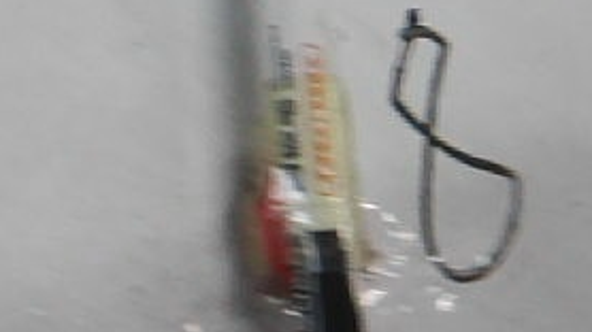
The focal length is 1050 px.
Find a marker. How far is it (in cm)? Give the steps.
Location: (307, 209)
Endpoints: (271, 158), (349, 149)
Apparent size = √((349 − 271)² + (158 − 149)²) = 79 px
Physical size ≈ 1.7 cm
Distance from the camera = focal length × physical size / apparent size = 1050 × 1.7 / 79 = 22.6 cm
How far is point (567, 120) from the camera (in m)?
0.31
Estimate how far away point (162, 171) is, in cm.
23.1
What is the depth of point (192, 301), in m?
0.23
